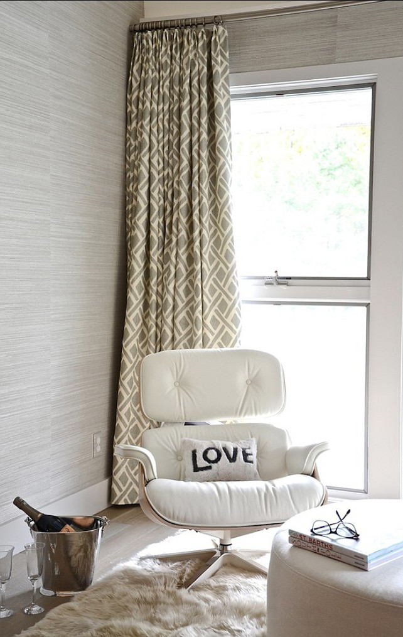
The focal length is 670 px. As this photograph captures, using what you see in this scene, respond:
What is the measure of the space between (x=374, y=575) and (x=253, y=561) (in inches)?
38.0

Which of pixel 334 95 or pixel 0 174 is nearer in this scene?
pixel 0 174

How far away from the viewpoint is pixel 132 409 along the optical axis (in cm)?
356

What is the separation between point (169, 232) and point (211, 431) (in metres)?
1.17

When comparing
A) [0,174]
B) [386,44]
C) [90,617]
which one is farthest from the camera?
[386,44]

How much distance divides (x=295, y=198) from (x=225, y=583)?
6.56ft

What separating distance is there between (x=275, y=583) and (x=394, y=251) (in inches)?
75.8

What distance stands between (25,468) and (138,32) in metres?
2.33

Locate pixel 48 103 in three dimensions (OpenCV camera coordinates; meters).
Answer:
(-0.69, -0.96, 3.02)

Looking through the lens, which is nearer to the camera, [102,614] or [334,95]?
[102,614]

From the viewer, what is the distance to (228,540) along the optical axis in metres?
2.73

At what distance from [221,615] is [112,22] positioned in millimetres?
2880

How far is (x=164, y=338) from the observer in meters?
3.55

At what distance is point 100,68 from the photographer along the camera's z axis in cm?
341

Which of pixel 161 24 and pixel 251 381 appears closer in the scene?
pixel 251 381

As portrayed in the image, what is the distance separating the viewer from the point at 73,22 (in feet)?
10.5

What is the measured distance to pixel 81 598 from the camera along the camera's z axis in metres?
2.39

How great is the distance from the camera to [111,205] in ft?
11.7

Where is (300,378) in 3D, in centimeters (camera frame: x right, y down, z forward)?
(53, 32, 362)

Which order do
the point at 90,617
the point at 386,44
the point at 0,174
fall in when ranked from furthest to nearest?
1. the point at 386,44
2. the point at 0,174
3. the point at 90,617

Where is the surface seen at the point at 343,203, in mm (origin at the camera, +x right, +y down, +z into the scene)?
(734, -594, 3492)

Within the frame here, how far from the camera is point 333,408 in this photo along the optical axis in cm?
356

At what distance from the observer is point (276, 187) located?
362 cm
